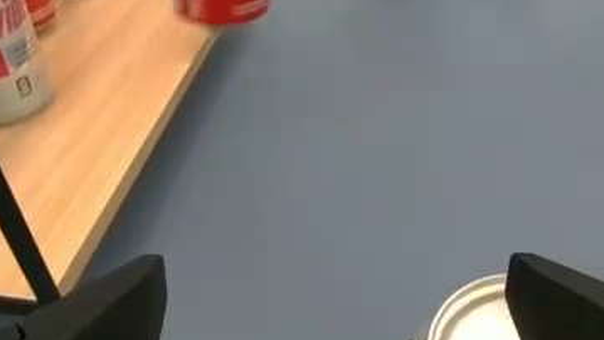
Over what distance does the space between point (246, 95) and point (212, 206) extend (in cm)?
13.4

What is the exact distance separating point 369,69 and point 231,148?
0.520ft

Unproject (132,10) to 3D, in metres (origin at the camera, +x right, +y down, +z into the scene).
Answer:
(-0.147, -0.137, 0.469)

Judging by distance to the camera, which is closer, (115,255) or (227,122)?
(115,255)

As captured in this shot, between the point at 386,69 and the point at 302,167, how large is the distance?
155 mm

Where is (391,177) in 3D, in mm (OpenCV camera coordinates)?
(59, 5, 366)

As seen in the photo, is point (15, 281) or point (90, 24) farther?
point (90, 24)

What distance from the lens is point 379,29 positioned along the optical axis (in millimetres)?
542

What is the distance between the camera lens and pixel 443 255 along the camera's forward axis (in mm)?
312

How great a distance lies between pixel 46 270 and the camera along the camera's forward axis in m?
0.223

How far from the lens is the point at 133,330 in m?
0.087

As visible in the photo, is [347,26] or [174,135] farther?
[347,26]

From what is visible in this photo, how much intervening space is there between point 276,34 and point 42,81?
25.1 centimetres

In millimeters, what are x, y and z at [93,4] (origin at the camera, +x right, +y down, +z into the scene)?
(-184, -146, 476)

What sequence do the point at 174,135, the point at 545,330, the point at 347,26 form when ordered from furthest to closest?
the point at 347,26
the point at 174,135
the point at 545,330

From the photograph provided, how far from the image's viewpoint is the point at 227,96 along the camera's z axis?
0.444m

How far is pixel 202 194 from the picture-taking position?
35.1cm

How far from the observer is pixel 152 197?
34.8 cm

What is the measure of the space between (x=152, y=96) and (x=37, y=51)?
7.3 centimetres

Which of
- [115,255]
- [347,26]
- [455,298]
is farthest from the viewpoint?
[347,26]

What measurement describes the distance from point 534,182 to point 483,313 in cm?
25.5

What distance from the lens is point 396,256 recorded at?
1.018 feet

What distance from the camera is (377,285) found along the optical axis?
11.54 inches
